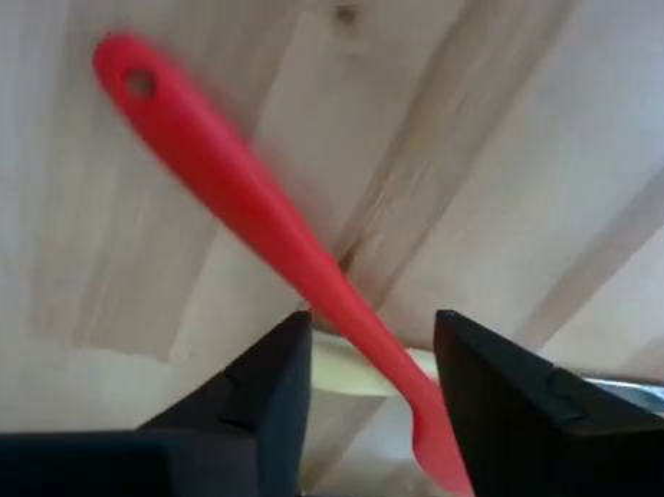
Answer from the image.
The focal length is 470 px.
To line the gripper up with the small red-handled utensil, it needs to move 43 millimeters left.
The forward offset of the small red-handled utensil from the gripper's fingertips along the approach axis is 11 millimeters.
